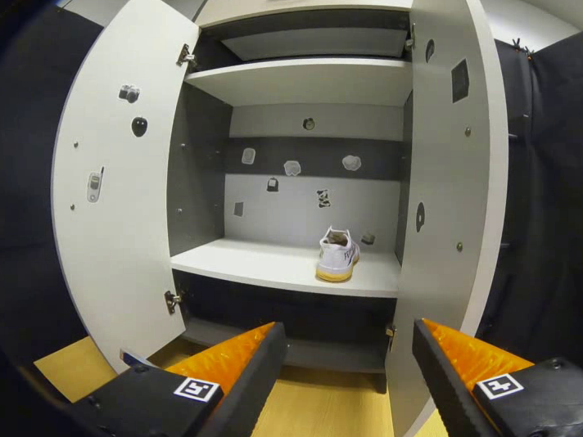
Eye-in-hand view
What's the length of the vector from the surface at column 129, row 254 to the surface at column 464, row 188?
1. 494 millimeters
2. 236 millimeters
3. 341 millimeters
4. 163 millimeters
1. 494 millimeters
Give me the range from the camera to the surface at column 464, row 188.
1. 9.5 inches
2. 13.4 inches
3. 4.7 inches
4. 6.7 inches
4. 6.7 inches
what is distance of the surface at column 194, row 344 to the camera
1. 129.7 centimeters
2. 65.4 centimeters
2. 65.4 centimeters
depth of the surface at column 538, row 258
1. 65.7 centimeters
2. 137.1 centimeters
1. 65.7 centimeters
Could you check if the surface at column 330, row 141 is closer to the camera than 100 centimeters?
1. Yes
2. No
1. Yes
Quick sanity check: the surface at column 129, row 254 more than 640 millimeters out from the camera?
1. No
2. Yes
1. No
